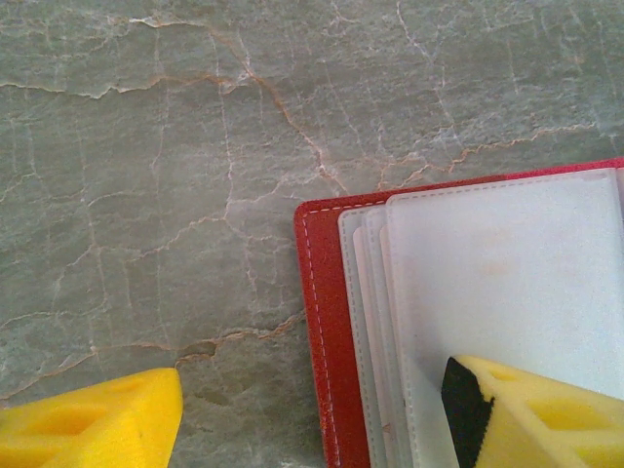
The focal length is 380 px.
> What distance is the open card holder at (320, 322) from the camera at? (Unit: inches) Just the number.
4.1
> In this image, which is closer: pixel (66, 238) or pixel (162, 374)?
pixel (162, 374)
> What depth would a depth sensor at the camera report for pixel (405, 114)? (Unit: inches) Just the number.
4.3
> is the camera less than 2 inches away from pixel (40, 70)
nope
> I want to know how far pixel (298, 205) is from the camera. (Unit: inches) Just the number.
4.3
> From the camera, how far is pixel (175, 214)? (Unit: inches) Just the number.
4.5
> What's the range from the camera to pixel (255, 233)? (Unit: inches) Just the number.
4.4
